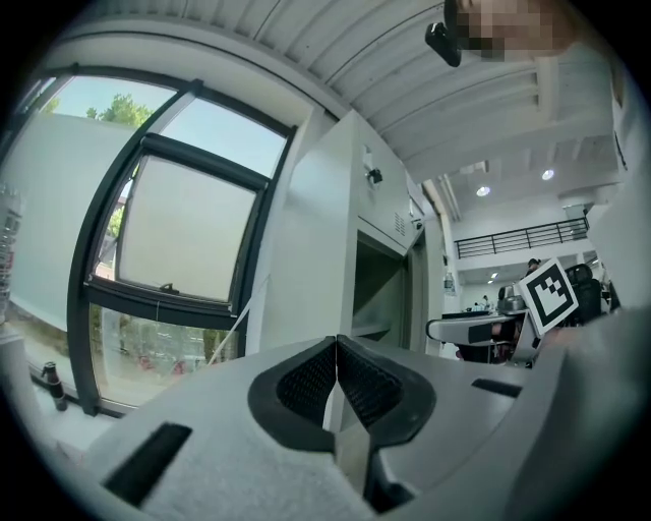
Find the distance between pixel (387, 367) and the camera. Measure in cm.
The depth is 6.4 centimeters.
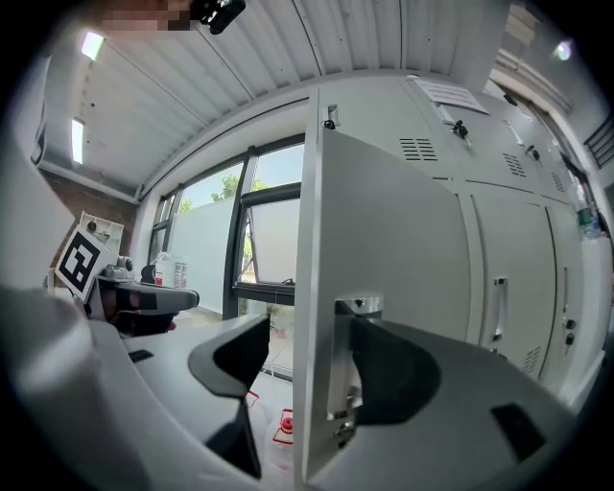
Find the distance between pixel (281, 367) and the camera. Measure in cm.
The depth is 97.6 centimeters.
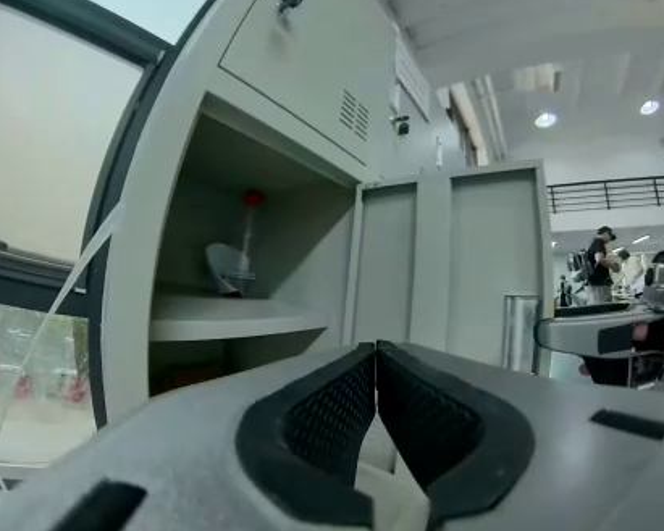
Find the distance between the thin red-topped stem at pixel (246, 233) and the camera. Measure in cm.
The depth is 54.7 centimeters.
